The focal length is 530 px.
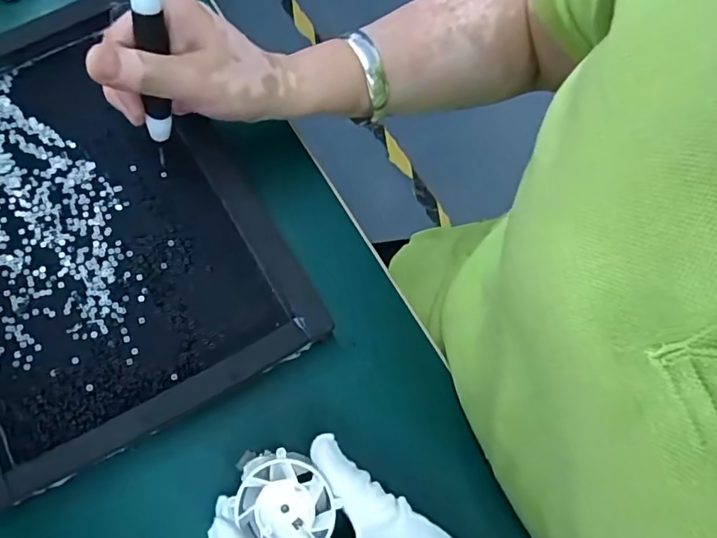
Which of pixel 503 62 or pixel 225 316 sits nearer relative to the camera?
pixel 225 316

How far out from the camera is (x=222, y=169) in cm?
35.3

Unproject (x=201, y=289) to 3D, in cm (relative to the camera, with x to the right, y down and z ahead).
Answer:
(-10.0, 1.3, 32.0)

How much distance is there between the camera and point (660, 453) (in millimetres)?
181

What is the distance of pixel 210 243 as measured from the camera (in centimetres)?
33.2

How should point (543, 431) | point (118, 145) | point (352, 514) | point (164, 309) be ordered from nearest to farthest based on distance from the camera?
point (543, 431) → point (352, 514) → point (164, 309) → point (118, 145)

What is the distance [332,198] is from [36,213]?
0.656 ft

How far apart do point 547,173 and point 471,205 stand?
1.003 meters

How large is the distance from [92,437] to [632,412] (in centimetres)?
25.6

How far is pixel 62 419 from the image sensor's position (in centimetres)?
27.6

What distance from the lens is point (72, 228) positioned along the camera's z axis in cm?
32.1

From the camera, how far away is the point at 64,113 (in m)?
0.350

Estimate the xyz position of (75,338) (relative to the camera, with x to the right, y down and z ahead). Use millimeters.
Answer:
(-173, 42, 299)

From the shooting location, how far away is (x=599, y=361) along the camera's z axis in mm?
200

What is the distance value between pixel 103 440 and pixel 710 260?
0.927 ft

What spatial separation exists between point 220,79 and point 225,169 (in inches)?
3.05

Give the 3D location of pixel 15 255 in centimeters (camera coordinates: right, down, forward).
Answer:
(-21.9, -0.9, 30.9)

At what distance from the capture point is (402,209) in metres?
1.270

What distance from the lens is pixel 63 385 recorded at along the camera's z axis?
0.286 meters

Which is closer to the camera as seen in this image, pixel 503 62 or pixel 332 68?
pixel 332 68

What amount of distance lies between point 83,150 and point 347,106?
182 mm

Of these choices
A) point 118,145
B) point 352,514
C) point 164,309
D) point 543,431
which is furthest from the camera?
point 118,145

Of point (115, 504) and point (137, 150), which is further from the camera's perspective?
point (137, 150)
